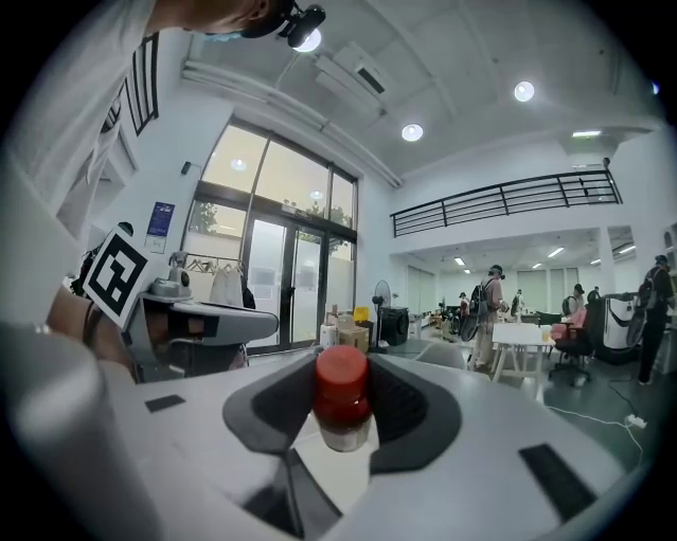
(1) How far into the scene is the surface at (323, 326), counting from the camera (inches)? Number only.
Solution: 109.9
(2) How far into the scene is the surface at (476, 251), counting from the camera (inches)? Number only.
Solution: 147.3
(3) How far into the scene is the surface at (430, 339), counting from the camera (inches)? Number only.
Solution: 167.3
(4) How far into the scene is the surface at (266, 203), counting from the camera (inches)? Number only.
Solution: 102.9
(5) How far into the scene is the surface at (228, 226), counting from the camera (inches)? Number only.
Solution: 89.0
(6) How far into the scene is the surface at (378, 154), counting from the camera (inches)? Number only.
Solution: 172.6
